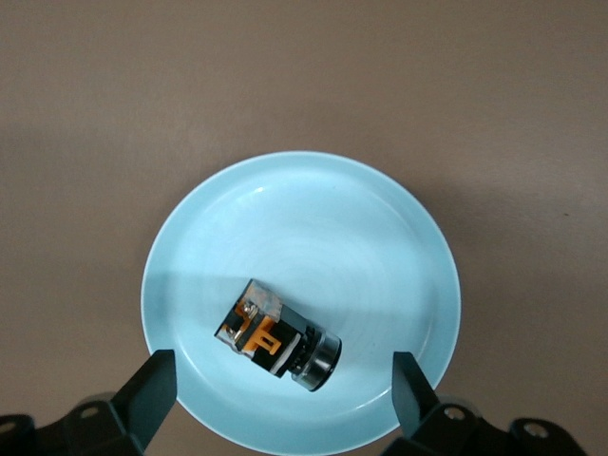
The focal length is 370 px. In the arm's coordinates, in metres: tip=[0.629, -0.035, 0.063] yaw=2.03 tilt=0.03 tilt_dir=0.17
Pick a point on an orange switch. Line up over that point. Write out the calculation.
Orange switch: pixel (276, 334)
Spot straight below the gripper: (288, 339)
Gap right in the image ≈ -0.007 m
Gap up in the image ≈ 0.002 m
Image right, in the arm's axes = (cos(yaw), sin(yaw)) = (cos(2.03), sin(2.03)) = (-0.443, 0.896)
Image up, in the arm's axes = (-sin(yaw), cos(yaw)) = (-0.896, -0.443)
Move = gap right × image right + gap up × image up = -0.007 × (-0.443, 0.896) + 0.002 × (-0.896, -0.443) = (0.001, -0.007) m
Target = tip + move = (0.629, -0.035) + (0.001, -0.007) = (0.630, -0.042) m
Distance to move = √(0.001² + (-0.007)²) = 0.007 m
Lined up before moving (within 0.02 m)? 0.007 < 0.02, so yes
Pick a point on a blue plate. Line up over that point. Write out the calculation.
Blue plate: pixel (299, 237)
Spot straight below the gripper: (288, 339)
Gap right in the image ≈ 0.006 m
Gap up in the image ≈ 0.051 m
Image right, in the arm's axes = (cos(yaw), sin(yaw)) = (cos(2.03), sin(2.03)) = (-0.443, 0.896)
Image up, in the arm's axes = (-sin(yaw), cos(yaw)) = (-0.896, -0.443)
Move = gap right × image right + gap up × image up = 0.006 × (-0.443, 0.896) + 0.051 × (-0.896, -0.443) = (-0.048, -0.017) m
Target = tip + move = (0.629, -0.035) + (-0.048, -0.017) = (0.581, -0.052) m
Distance to move = √((-0.048)² + (-0.017)²) = 0.051 m
Lined up before moving (within 0.02 m)? 0.051 ≥ 0.02, so no
